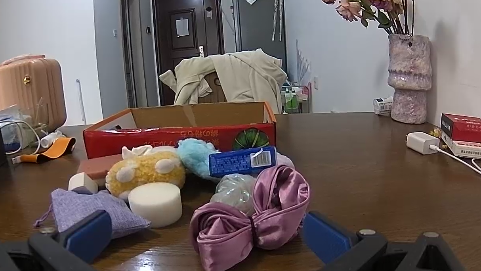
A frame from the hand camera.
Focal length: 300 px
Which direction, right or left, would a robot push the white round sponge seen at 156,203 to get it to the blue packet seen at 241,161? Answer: right
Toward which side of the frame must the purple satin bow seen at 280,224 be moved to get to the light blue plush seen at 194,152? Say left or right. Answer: left
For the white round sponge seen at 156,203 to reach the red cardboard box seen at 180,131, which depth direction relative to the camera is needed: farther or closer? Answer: farther
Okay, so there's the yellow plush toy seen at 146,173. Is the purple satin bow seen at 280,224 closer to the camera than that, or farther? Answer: closer
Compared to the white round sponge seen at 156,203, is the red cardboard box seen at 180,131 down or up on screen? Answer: up
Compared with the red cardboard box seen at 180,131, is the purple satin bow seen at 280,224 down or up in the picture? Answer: down
